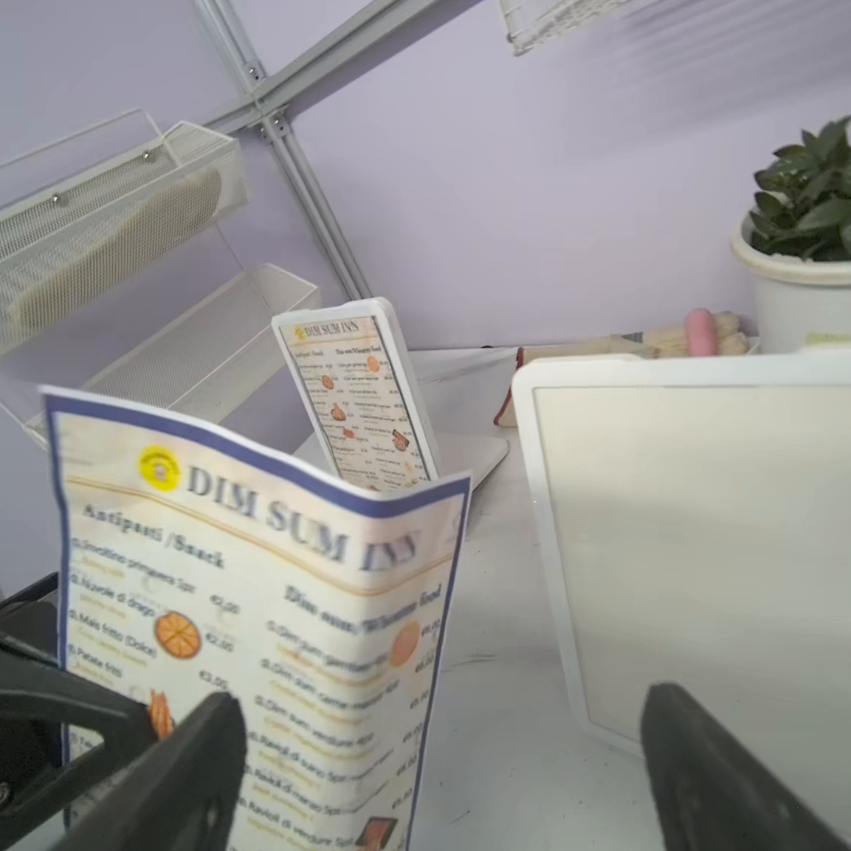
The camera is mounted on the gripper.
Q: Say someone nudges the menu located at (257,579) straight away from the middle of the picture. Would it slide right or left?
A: left
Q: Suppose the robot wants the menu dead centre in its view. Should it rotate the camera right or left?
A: left
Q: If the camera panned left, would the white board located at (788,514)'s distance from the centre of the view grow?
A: yes
